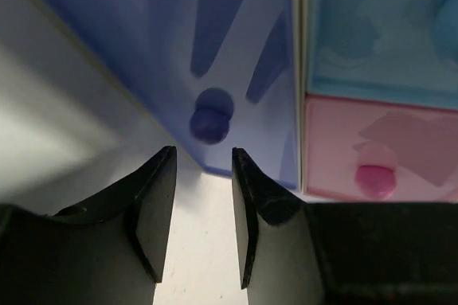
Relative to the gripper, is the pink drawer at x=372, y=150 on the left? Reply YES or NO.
NO

